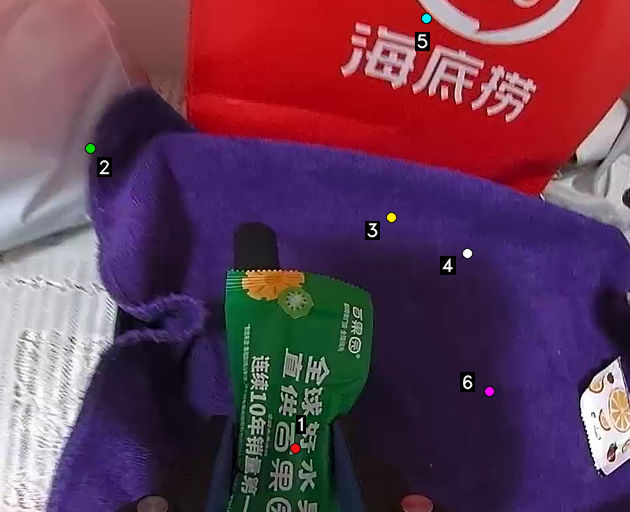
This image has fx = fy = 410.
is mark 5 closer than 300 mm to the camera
yes

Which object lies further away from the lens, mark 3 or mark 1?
mark 3

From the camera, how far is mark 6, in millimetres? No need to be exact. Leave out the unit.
187

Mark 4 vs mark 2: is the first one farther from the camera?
yes

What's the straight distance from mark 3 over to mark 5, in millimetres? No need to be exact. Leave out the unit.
105

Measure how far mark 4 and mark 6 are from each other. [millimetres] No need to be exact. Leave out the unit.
81

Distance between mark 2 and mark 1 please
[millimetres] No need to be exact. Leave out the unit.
150

